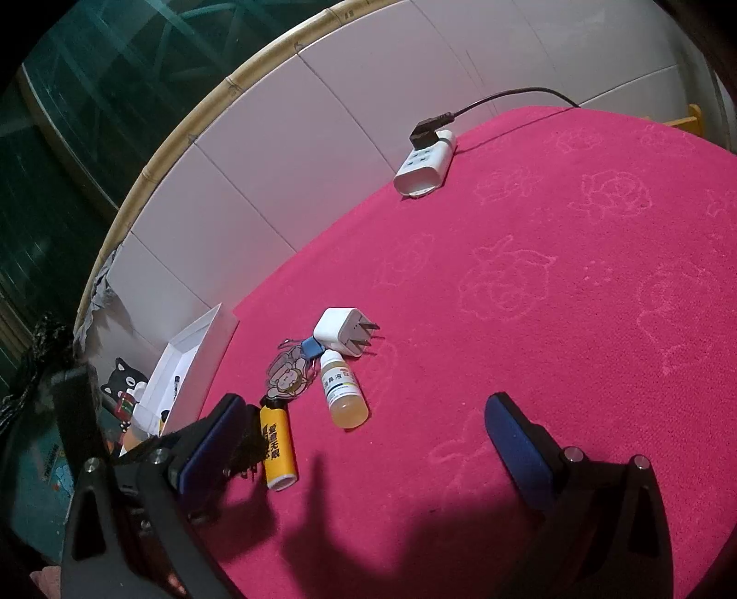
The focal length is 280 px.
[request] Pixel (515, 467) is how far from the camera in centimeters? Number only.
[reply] 7.7
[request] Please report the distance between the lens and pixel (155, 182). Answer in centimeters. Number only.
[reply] 34.9
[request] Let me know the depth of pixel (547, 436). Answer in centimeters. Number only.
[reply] 7.0
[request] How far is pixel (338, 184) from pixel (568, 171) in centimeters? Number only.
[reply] 30.6
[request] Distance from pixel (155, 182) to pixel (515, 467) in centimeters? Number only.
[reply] 56.5
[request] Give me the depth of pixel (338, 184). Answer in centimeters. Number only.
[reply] 38.2
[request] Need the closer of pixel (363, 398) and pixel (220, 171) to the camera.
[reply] pixel (363, 398)
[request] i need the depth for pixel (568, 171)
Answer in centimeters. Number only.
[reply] 16.3
